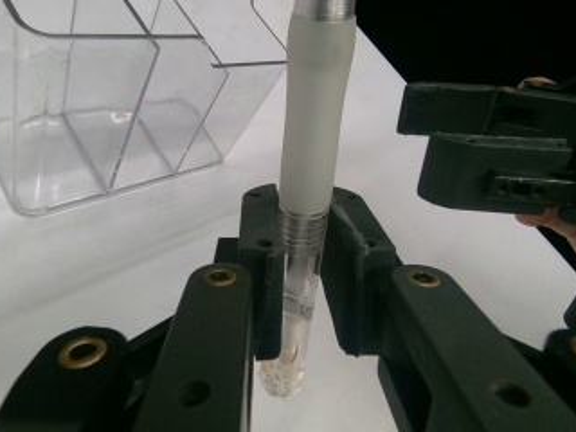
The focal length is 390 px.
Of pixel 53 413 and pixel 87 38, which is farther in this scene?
pixel 87 38

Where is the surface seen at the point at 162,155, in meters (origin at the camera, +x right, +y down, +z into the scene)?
(-0.065, -0.031, 0.202)

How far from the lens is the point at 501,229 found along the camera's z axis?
1.370 feet

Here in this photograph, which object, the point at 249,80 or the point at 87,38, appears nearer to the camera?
the point at 87,38

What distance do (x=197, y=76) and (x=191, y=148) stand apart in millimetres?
59

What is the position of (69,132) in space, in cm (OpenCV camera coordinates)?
(-8.3, -3.2, 14.4)

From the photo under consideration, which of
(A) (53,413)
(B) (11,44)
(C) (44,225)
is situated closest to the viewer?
(A) (53,413)

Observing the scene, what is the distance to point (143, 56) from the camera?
13.3 cm

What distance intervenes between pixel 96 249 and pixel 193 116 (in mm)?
79

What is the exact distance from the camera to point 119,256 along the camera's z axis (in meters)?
0.19

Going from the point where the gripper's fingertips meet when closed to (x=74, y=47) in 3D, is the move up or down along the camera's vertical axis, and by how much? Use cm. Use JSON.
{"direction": "up", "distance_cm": 5.2}

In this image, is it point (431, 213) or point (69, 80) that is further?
point (431, 213)

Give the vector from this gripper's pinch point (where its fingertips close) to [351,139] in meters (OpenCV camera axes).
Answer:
(0.053, -0.072, 0.248)

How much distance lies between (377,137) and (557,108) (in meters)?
0.22

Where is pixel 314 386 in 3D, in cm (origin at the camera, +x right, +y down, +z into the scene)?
(1.4, 9.0, 20.7)

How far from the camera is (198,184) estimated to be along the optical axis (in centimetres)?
23.8

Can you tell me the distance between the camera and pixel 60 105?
0.425ft

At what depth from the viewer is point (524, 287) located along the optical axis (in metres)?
0.38

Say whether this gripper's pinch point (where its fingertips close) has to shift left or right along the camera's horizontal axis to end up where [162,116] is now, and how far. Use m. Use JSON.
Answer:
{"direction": "left", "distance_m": 0.061}

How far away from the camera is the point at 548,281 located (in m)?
0.41

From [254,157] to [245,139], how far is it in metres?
0.02

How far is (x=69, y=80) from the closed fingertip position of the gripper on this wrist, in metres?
0.09

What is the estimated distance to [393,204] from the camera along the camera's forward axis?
0.34 meters

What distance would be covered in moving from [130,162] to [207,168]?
6.6 cm

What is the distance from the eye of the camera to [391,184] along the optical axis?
13.97 inches

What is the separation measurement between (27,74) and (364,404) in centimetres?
21.7

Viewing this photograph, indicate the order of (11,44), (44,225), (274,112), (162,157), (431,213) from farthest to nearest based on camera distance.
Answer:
(431,213) > (274,112) > (162,157) > (44,225) > (11,44)
